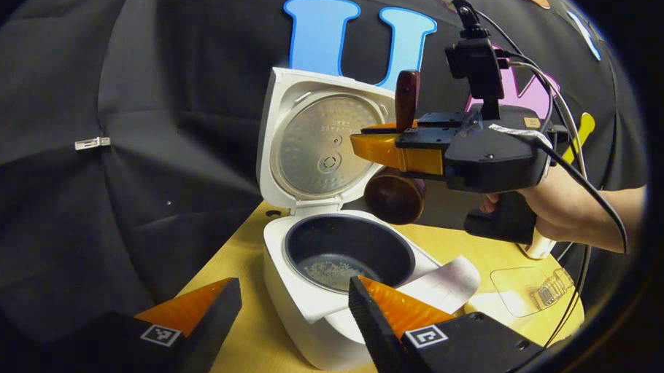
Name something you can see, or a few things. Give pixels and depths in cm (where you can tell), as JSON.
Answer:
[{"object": "little rice", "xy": [333, 269], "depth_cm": 42.0}, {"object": "wooden spoon", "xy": [395, 195]}, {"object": "white rice cooker", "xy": [300, 299], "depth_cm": 22.7}, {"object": "white sheet", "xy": [450, 277], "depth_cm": 23.7}, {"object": "cable", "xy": [574, 130]}]

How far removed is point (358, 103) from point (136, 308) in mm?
903

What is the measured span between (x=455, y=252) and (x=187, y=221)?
0.831 metres

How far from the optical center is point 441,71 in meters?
0.420

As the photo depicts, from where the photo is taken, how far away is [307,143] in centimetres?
33.3

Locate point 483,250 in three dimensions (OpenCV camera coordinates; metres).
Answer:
(0.512, 0.240, 0.632)

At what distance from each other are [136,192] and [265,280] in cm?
48.7

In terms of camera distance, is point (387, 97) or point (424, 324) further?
point (387, 97)

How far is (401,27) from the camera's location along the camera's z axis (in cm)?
37.0

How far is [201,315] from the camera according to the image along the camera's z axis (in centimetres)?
8.3

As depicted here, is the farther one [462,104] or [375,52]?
[462,104]

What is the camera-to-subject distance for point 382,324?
8.9 centimetres

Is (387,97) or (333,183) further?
(333,183)

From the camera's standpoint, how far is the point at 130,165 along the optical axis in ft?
1.494

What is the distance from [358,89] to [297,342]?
41.3 cm

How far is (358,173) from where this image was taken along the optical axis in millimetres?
430

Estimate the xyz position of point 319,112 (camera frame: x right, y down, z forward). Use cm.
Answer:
(-1.4, -11.6, 30.8)

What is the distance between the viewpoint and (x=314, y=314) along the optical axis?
0.686ft
